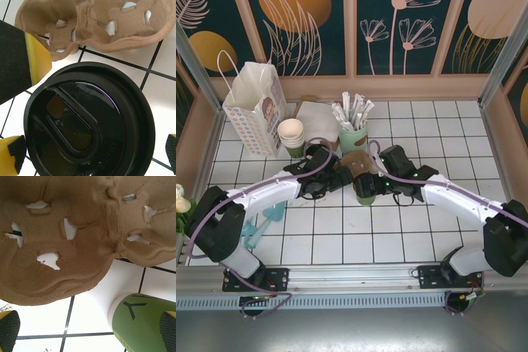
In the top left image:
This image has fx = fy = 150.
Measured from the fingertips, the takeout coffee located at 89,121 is 0.9 inches away.
